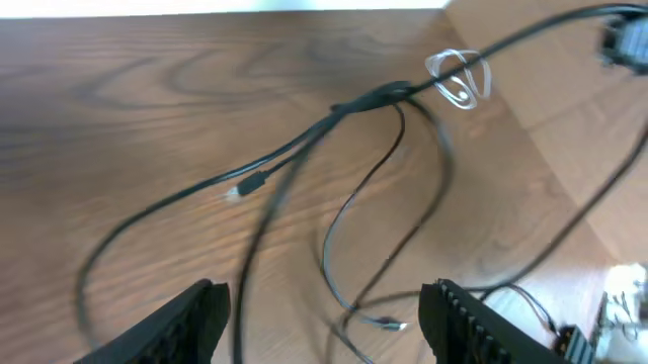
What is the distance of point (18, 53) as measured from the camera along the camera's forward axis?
0.329 m

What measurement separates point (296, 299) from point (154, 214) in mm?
177

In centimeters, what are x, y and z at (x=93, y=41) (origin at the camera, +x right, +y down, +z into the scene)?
(-26.7, -16.1, 37.3)

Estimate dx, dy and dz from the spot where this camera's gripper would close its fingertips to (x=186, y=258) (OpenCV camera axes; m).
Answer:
(-0.140, 0.043, 0.236)

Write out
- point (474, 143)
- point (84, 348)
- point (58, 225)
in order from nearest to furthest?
point (84, 348)
point (58, 225)
point (474, 143)

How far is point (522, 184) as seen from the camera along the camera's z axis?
2.449 ft

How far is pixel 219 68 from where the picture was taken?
1.468ft

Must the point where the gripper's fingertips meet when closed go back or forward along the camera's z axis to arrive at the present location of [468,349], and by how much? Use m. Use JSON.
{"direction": "back", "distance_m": 0.032}

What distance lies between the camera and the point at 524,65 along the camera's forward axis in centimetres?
81.6

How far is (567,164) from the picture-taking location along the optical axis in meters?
0.823

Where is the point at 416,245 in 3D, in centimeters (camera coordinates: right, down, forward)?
(13.7, 9.6, 50.1)

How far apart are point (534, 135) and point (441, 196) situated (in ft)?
1.521

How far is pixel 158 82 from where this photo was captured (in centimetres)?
39.3

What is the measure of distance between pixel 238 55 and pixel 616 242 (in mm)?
967

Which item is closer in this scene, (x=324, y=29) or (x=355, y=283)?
(x=355, y=283)

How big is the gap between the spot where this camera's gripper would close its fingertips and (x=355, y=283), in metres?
0.341

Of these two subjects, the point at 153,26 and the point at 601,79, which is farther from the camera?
the point at 601,79

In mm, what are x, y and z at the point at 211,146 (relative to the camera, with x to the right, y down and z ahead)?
(-139, -44, 395)

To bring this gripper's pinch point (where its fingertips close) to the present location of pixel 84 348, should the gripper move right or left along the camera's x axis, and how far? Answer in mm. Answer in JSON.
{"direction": "left", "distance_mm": 196}

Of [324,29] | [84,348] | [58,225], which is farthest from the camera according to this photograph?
[324,29]

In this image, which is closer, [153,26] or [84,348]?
[84,348]

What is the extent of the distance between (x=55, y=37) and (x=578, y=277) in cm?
98.2

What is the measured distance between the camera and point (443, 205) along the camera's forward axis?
57.3 cm

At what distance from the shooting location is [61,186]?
302 mm

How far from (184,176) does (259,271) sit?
134 millimetres

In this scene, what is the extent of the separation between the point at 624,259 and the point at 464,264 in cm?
58.1

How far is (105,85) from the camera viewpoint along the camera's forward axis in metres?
0.360
